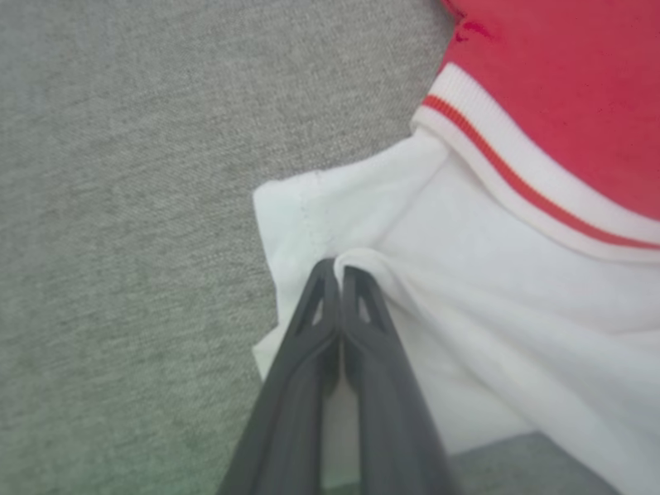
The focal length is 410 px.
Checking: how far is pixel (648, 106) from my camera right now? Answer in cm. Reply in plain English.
It's roughly 10.2 centimeters from the lens.
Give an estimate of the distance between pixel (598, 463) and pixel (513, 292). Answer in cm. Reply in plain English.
Looks like 4.3 centimeters.
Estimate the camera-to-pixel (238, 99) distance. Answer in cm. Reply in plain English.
11.6 centimeters from the camera.
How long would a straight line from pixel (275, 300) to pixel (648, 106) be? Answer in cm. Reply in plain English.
Roughly 11.3 centimeters.
